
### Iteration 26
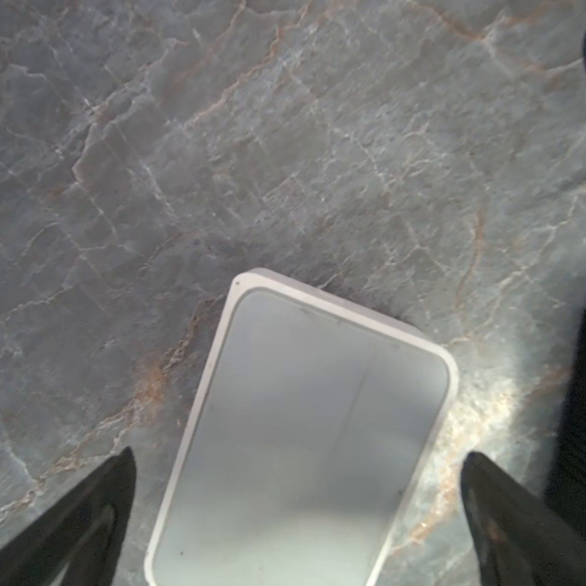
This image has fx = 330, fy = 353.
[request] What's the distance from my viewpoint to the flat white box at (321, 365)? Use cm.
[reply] 9.5

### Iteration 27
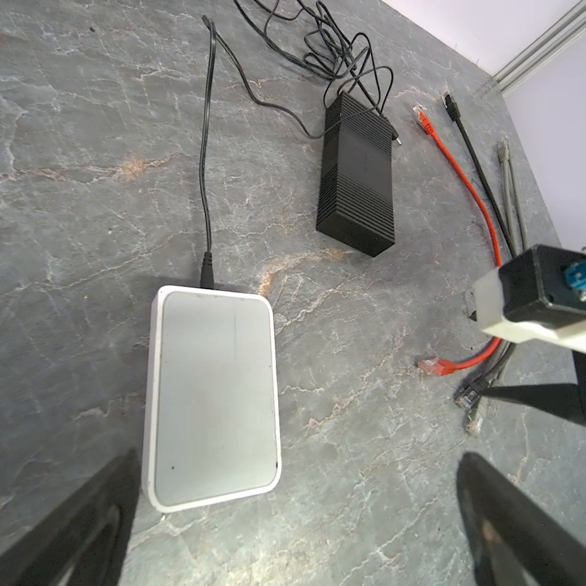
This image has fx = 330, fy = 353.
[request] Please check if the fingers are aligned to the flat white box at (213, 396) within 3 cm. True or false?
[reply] False
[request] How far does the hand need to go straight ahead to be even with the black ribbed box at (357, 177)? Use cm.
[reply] 24.0
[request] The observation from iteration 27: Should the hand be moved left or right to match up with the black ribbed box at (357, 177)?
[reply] right
